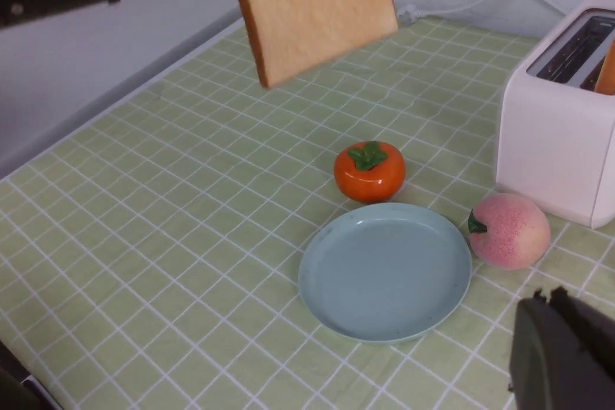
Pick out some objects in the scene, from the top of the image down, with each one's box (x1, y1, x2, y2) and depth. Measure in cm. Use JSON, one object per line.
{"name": "orange persimmon", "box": [334, 141, 406, 204], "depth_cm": 63.1}
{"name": "pink peach", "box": [468, 193, 551, 271], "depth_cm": 51.6}
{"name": "blue-gray plate", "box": [299, 203, 472, 343], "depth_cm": 58.5}

